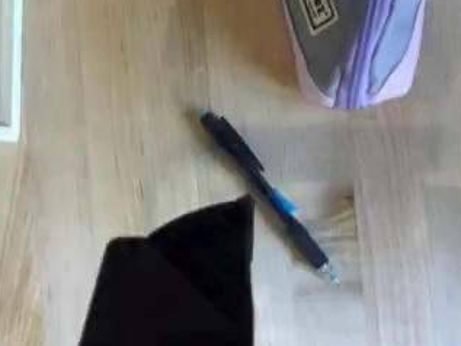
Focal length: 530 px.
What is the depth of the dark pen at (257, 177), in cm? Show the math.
Actual span ≈ 14.6 cm
Edges: (206, 111), (338, 283)
Span in pixels = √((338 - 206)² + (283 - 111)²) = 217 px
Depth = focal length · actual span / span in pixels = 530 · 14.6 / 217 = 35.7 cm
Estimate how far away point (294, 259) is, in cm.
35.9
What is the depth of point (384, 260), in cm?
35.1
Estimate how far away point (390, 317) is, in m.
0.350
